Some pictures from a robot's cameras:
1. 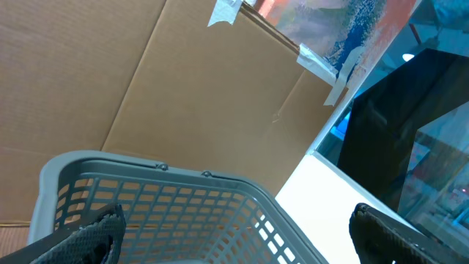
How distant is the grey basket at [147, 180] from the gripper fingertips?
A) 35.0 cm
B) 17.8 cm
A
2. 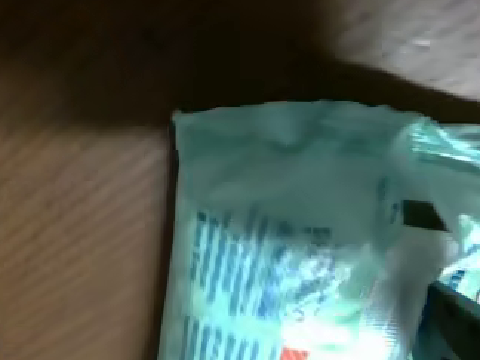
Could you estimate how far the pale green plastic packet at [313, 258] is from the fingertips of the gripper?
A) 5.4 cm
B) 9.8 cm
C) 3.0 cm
C
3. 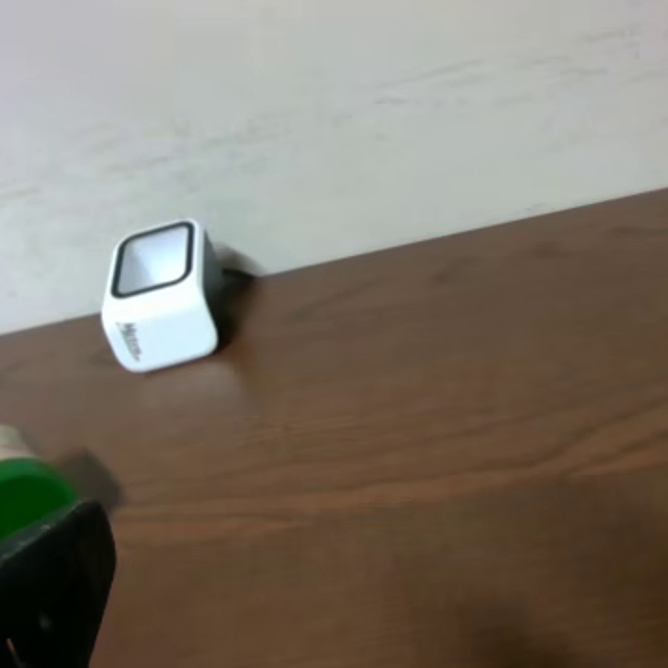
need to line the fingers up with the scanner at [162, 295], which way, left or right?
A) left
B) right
A
